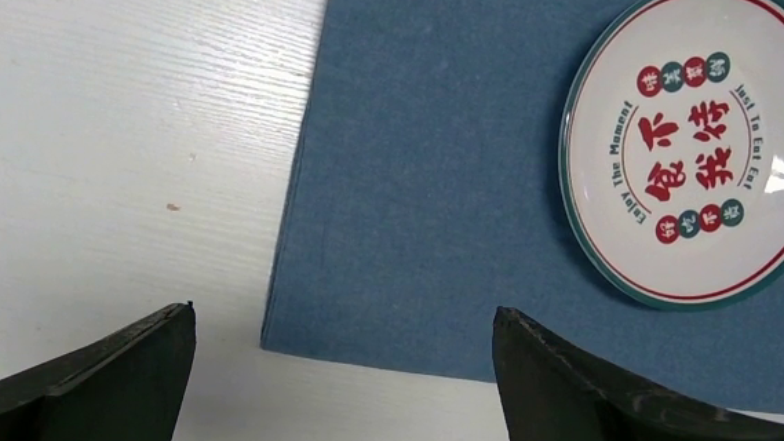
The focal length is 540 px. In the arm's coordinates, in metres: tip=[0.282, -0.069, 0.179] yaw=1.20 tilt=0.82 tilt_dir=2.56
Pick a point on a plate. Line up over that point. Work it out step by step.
Plate: pixel (688, 124)
Where the gripper would land: (289, 262)
Gap right in the picture ≈ 0.253 m
Gap up in the picture ≈ 0.084 m
Picture right, in the arm's axes = (cos(yaw), sin(yaw)) = (cos(1.20), sin(1.20)) = (0.362, 0.932)
Picture up, in the arm's axes = (-sin(yaw), cos(yaw)) = (-0.932, 0.362)
Move = gap right × picture right + gap up × picture up = 0.253 × (0.362, 0.932) + 0.084 × (-0.932, 0.362) = (0.013, 0.266) m
Target = tip + move = (0.282, -0.069) + (0.013, 0.266) = (0.295, 0.197) m
Distance to move = √(0.013² + 0.266²) = 0.266 m
Already lined up (within 0.02 m)? 0.266 ≥ 0.02, so no
